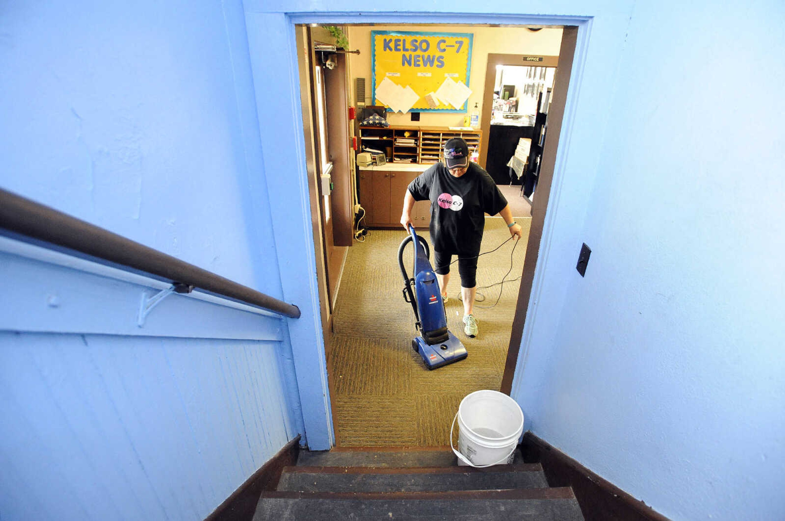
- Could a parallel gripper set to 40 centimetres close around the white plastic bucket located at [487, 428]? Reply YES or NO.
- YES.
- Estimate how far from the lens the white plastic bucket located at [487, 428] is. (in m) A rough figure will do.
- Approx. 2.00 metres.
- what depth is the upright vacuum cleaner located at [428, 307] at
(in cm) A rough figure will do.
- Approx. 250 centimetres.
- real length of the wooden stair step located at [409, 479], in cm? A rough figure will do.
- Approx. 103 centimetres.
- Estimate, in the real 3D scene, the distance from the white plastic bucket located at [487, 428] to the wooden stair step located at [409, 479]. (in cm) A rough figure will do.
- Approx. 41 centimetres.
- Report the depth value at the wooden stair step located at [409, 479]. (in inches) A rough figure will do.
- Approx. 71 inches.
